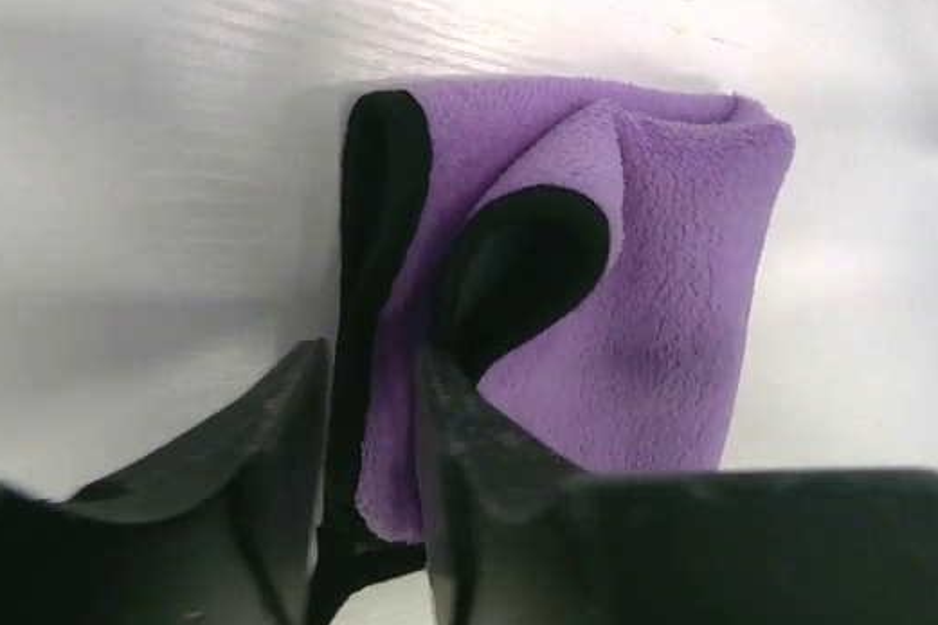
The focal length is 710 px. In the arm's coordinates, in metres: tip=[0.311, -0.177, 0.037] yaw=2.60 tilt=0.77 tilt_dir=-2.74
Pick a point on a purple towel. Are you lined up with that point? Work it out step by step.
Purple towel: at (562, 231)
Spot straight below the gripper: (338, 331)
Gap right in the picture ≈ 0.040 m
Gap up in the picture ≈ 0.024 m
Picture right, in the arm's axes = (cos(yaw), sin(yaw)) = (cos(2.60), sin(2.60)) = (-0.857, 0.516)
Picture up, in the arm's axes = (-sin(yaw), cos(yaw)) = (-0.516, -0.857)
Move = gap right × picture right + gap up × picture up = 0.040 × (-0.857, 0.516) + 0.024 × (-0.516, -0.857) = (-0.047, 0.000) m
New position = tip + move = (0.311, -0.177) + (-0.047, 0.000) = (0.264, -0.177) m
Distance to move = √((-0.047)² + 0.000²) = 0.047 m
Lined up (within 0.02 m)? 0.047 ≥ 0.02, so no
